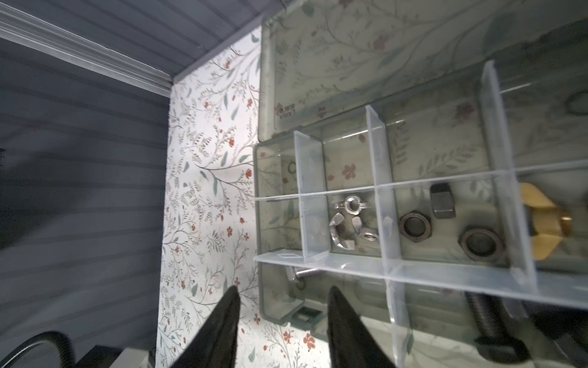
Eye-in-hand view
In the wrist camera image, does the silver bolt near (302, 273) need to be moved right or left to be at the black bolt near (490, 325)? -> right
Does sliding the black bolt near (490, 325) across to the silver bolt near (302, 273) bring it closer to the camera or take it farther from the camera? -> farther
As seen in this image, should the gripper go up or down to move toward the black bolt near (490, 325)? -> down
